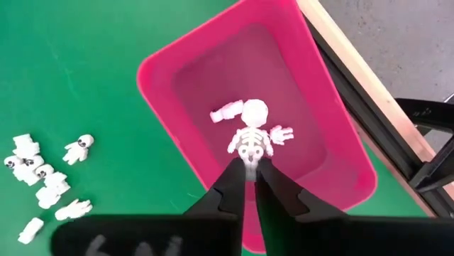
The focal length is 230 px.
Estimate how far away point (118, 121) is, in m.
0.24
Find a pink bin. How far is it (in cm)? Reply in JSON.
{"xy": [246, 57], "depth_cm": 22.1}
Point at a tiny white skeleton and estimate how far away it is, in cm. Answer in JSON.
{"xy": [78, 148], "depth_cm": 23.6}
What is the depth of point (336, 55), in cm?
21.3
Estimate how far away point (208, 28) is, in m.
0.17
